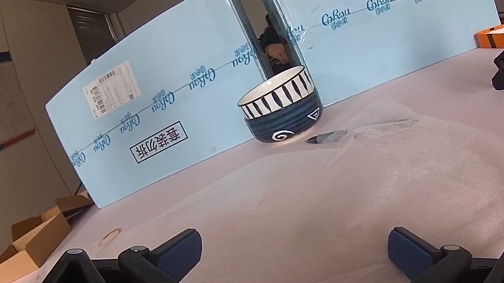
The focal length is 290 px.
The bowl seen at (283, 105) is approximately 4.3 in in width.
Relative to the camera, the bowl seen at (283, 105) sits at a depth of 14.9 in.
